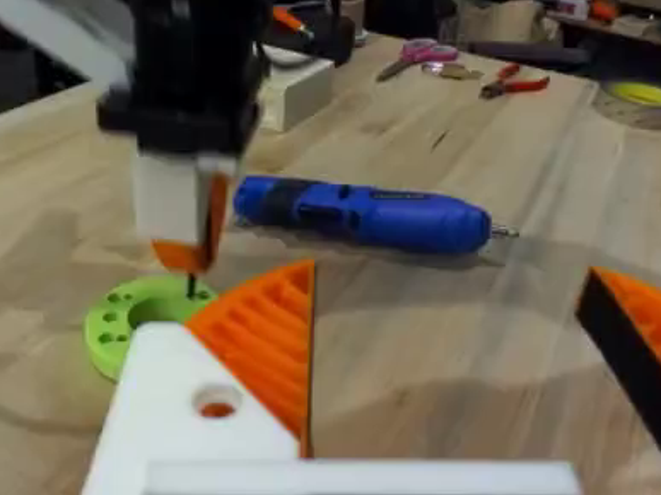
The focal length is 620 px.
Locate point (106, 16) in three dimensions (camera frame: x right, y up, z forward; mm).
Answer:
(-104, 107, 281)

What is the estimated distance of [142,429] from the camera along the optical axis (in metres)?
0.122

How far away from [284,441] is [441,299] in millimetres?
350

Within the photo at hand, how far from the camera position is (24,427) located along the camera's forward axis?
331 millimetres

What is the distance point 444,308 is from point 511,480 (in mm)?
354

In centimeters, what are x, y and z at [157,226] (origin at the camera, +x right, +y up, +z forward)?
(-8.5, 1.0, 30.1)

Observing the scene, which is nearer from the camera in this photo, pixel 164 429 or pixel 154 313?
pixel 164 429

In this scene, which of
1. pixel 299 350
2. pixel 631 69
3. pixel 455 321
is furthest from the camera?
pixel 631 69

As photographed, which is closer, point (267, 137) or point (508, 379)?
point (508, 379)

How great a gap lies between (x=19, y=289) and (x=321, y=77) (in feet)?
1.379

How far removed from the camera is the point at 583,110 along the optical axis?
2.647ft

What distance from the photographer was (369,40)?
3.237ft

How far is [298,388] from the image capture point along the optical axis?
0.138 metres

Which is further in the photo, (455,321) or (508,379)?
(455,321)

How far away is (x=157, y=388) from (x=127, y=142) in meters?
0.537

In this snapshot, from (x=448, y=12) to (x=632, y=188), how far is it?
98.0 centimetres

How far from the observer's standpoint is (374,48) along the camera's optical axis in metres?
0.955

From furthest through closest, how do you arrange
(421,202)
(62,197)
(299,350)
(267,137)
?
(267,137)
(62,197)
(421,202)
(299,350)

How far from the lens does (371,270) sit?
18.91 inches

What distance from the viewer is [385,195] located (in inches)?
19.38

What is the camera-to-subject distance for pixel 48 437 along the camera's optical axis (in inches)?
12.90

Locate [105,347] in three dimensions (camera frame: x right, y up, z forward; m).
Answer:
(-0.132, -0.059, 0.358)

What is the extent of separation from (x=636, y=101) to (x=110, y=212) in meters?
0.629
